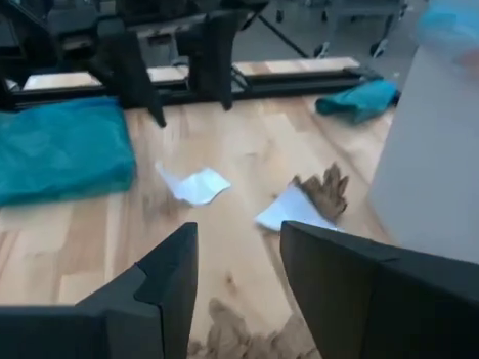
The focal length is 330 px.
fingertips to the paper scrap at (196, 189) (m) ... 0.340
TCP advance needed to reach the light blue bag at (58, 158) (m) ... 0.348
the light blue bag at (58, 158) left-right relation to gripper ... left
